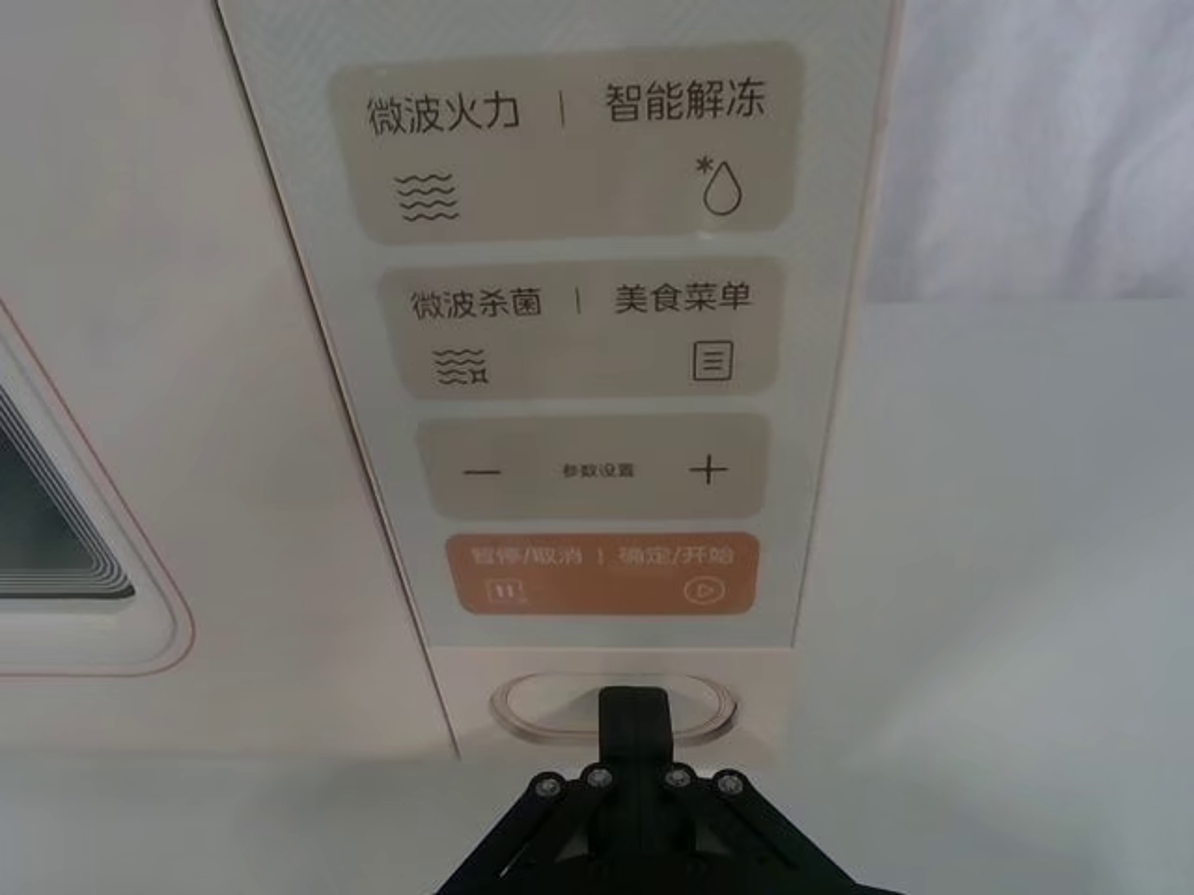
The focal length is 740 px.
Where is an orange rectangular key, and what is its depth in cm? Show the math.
Location: (601, 575)
Edges: (452, 576), (756, 573)
Span in pixels = sqrt((756 - 452)**2 + (576 - 573)**2) = 304 px
True span ~ 5.8 cm
Distance from the camera = focal length * true span / span in pixels = 740 * 5.8 / 304 = 14.1 cm
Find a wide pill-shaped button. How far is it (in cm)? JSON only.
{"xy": [558, 705], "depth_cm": 16.9}
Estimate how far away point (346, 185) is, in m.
0.097
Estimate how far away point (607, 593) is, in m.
0.144
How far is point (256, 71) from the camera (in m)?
0.089
